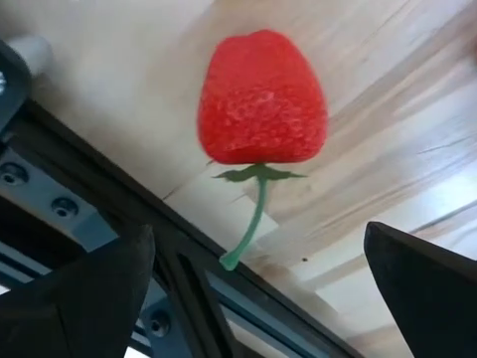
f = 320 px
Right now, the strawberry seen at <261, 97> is 4.8 centimeters from the gripper tips.
